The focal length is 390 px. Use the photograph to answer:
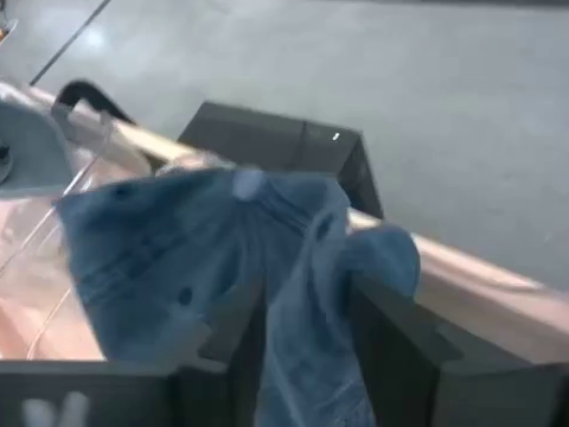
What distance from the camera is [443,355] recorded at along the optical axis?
0.204 feet

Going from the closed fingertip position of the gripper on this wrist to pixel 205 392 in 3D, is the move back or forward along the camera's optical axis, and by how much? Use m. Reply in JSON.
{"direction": "back", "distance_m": 0.064}

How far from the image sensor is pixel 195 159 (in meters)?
0.383

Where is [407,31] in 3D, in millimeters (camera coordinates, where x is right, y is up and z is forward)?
(492, 732, 1571)

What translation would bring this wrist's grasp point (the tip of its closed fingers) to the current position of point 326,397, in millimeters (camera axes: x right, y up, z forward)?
(6, -38, 10)

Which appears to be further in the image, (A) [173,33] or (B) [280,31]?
(A) [173,33]

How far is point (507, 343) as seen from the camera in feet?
0.781

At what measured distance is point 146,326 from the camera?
15.9 centimetres

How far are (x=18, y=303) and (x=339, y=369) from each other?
40.7 cm

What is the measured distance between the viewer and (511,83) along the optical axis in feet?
4.221

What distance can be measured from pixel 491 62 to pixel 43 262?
147.8 cm

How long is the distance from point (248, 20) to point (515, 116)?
1409 mm

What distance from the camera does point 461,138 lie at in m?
1.254

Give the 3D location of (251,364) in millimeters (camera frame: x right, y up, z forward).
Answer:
(-7, -30, 77)

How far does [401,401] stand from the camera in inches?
2.88

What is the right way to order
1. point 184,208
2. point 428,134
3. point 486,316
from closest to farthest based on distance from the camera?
point 184,208 < point 486,316 < point 428,134

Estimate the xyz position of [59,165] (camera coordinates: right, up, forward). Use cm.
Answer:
(-26.0, 5.6, 43.6)

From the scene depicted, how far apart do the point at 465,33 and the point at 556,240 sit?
86.2cm

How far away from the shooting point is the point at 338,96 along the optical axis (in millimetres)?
1533

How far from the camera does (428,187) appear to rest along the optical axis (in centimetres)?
121.1

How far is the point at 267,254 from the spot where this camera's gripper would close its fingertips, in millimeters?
33

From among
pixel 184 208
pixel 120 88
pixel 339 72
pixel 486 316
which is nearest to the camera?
pixel 184 208

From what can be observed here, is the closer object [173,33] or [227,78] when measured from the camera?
[227,78]

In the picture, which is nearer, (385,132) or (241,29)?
(385,132)

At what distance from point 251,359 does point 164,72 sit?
7.431ft

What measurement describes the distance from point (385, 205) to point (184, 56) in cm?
147.7

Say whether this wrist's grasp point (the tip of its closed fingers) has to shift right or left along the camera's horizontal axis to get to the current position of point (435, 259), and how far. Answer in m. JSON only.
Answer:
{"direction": "right", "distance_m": 0.093}
